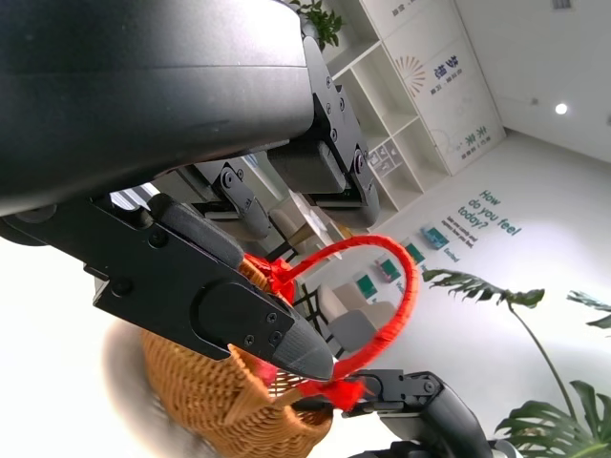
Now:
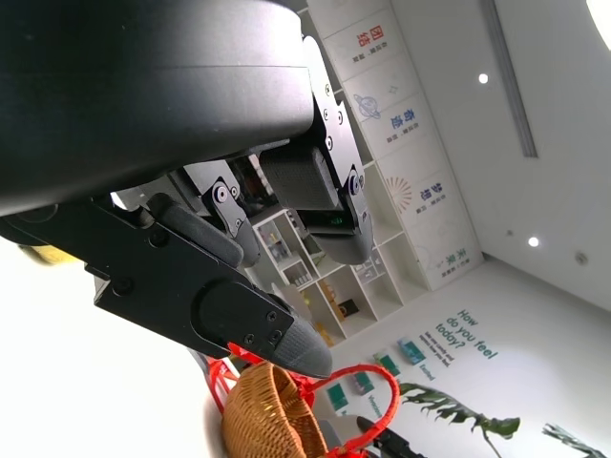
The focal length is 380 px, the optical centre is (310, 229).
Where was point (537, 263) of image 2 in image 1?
[565, 132]
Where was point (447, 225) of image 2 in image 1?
[465, 103]
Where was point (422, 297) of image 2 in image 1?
[442, 182]
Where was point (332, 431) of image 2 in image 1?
[365, 318]
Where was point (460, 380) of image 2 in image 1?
[484, 258]
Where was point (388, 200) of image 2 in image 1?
[399, 84]
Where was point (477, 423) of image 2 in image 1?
[503, 297]
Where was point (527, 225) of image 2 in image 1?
[554, 90]
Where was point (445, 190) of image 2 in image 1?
[461, 63]
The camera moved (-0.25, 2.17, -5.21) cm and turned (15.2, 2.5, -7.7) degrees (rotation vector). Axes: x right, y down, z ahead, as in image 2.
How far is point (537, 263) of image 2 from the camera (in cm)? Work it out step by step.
In image 1: (565, 132)
Lens distortion: small
Corrected for the turn = (565, 132) rotated by (-15.2, -2.5, 7.7) degrees = (541, 268)
Shift in y = 268 - 263 = 5 px, too small to triangulate
Depth by eye ≈ 335.1 cm
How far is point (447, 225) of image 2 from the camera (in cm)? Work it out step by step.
In image 1: (465, 103)
Lens distortion: small
Corrected for the turn = (465, 103) rotated by (-15.2, -2.5, 7.7) degrees = (448, 228)
Shift in y = 228 - 225 = 3 px, too small to triangulate
Depth by eye ≈ 397.7 cm
